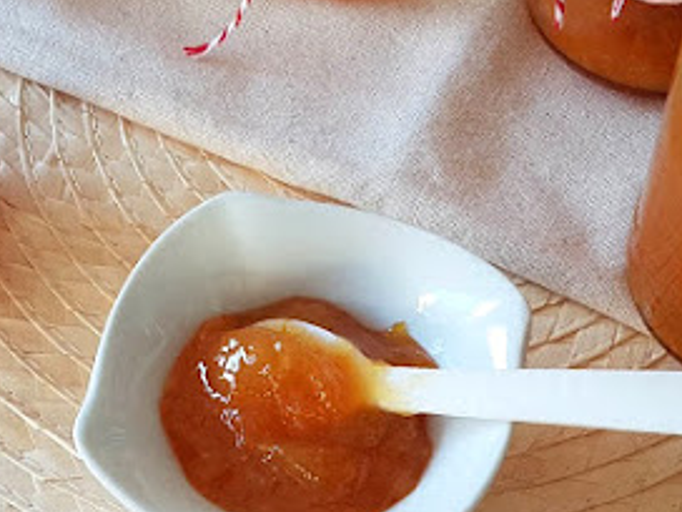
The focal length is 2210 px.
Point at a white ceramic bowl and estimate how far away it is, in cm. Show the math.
Position in the image: (264, 274)
Opposite edges: (89, 385), (525, 345)
Apparent span = sqrt((525 - 89)^2 + (385 - 345)^2) = 438 px
Actual span: about 9.2 cm
Depth = focal length * actual span / apparent span = 2210 * 9.2 / 438 = 46.4 cm
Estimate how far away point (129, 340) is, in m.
0.454
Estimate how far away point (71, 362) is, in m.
0.488
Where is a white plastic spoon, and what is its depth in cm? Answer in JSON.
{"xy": [550, 390], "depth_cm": 44.0}
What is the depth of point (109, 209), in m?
0.513
